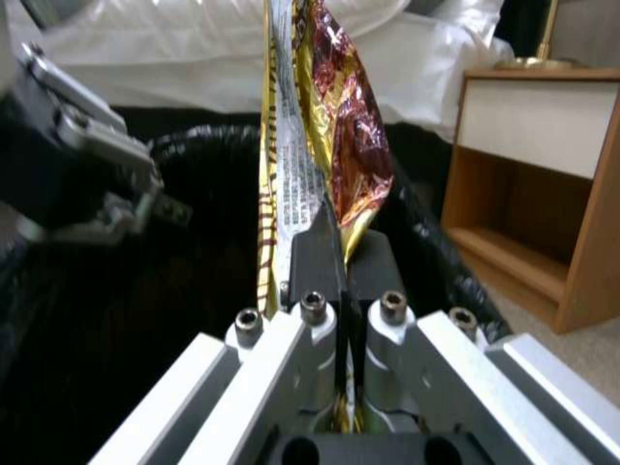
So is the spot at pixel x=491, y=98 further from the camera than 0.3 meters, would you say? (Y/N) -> Y
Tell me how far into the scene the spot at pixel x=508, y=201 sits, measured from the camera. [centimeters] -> 111 centimeters
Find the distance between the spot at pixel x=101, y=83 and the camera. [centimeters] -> 51 centimeters
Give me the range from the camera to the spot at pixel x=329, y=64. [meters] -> 0.14 meters
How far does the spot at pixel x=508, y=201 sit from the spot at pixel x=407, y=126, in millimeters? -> 500 millimeters
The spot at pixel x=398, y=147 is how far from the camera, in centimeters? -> 90 centimeters
